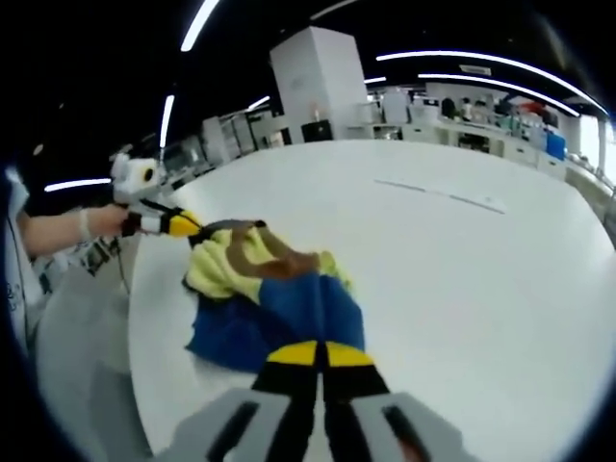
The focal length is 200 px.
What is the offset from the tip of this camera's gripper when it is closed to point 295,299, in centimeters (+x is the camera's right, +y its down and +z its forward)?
(-2.6, -1.9, 1.0)

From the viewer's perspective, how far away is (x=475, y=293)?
157mm

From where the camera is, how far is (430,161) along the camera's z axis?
520 mm

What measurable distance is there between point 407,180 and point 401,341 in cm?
38.1

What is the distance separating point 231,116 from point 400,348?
6.713 metres

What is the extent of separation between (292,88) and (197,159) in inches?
154.56

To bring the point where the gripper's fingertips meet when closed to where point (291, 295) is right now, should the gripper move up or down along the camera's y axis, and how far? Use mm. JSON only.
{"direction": "up", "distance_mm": 22}

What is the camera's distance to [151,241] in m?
0.500

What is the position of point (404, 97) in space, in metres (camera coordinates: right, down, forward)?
(0.954, -1.633, 1.593)

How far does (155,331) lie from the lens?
0.199 meters

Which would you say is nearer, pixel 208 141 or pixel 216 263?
pixel 216 263

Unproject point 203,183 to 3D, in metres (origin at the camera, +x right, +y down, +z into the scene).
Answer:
(-0.697, -0.401, 1.067)

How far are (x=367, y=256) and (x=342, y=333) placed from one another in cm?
13.7

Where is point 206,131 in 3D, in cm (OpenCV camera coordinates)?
(-321.1, -341.3, 455.2)

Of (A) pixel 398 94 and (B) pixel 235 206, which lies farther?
(A) pixel 398 94

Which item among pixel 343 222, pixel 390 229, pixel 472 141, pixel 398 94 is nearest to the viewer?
pixel 390 229

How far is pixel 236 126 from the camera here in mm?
5039

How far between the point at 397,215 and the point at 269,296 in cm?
24.4

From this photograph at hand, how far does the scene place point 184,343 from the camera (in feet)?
0.594

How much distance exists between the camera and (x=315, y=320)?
12.2cm

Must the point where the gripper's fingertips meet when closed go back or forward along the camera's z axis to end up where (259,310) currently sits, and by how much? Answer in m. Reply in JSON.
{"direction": "forward", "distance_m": 0.029}

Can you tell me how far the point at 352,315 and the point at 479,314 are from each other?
0.131m

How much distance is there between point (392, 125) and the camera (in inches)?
73.67

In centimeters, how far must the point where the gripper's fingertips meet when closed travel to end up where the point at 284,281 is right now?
5.2

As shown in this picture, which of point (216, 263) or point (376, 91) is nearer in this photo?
point (216, 263)

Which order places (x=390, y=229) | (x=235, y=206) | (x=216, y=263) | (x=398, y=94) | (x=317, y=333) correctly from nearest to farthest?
1. (x=317, y=333)
2. (x=216, y=263)
3. (x=390, y=229)
4. (x=235, y=206)
5. (x=398, y=94)

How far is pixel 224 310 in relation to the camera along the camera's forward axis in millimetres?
179
